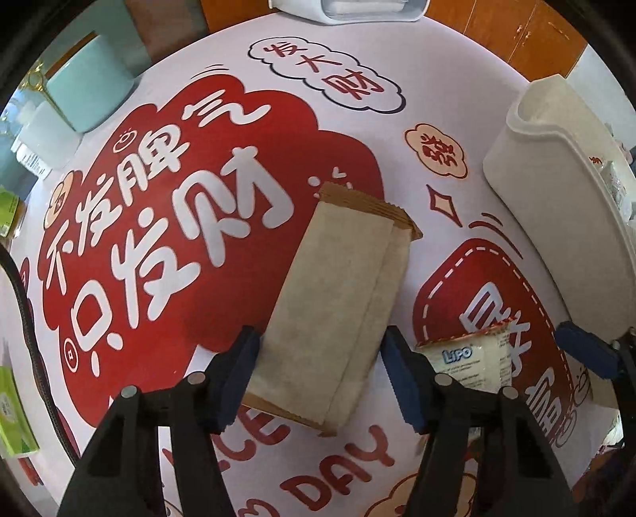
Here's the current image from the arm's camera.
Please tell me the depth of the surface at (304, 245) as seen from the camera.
Looks like 12.1 cm.

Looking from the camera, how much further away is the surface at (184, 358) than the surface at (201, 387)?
Depth difference is 5.0 cm.

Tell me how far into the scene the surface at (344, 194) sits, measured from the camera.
The surface at (344, 194) sits about 12.6 cm away.

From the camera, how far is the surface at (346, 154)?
The surface at (346, 154) sits about 15.0 cm away.

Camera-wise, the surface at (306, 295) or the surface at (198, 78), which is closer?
The surface at (306, 295) is in front.

